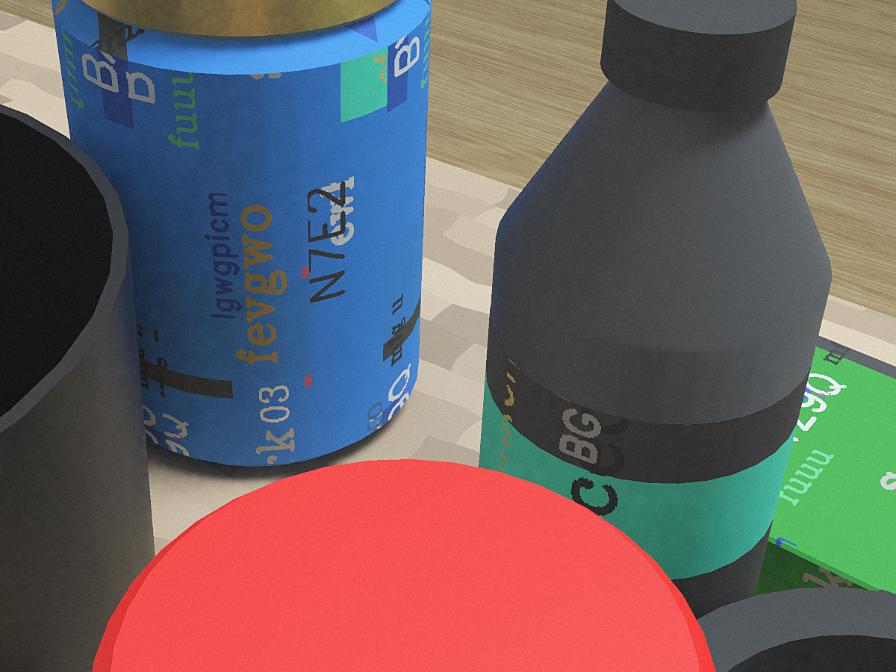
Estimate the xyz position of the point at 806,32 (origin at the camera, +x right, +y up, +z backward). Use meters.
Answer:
(0.726, 0.615, -2.791)

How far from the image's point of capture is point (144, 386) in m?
0.348

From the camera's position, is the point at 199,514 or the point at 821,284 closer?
the point at 821,284

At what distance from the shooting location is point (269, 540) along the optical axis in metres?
0.133

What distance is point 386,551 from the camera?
0.133 m

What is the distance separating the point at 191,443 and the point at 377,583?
230mm

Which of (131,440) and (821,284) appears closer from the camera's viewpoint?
(821,284)

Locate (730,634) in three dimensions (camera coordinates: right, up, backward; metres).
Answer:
(0.053, -0.056, -0.258)

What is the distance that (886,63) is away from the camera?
2.688m

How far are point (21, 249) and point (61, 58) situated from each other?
0.049 metres

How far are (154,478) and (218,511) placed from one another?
22.7 centimetres

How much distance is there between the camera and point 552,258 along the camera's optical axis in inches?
9.14

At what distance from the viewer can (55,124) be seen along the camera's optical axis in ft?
1.666

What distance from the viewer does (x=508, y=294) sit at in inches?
9.51

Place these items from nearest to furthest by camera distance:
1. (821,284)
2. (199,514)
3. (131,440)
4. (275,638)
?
1. (275,638)
2. (821,284)
3. (131,440)
4. (199,514)

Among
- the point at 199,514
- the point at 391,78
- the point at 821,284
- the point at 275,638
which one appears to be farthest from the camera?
the point at 199,514

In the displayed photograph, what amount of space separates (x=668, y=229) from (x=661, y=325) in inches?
0.61

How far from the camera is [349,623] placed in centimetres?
12.5

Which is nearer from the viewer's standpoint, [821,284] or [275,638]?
[275,638]

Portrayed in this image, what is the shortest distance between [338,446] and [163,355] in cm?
5.2

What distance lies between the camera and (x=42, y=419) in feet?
0.769

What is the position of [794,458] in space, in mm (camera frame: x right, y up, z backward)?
(85, -30, -339)

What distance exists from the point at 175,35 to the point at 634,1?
0.114m
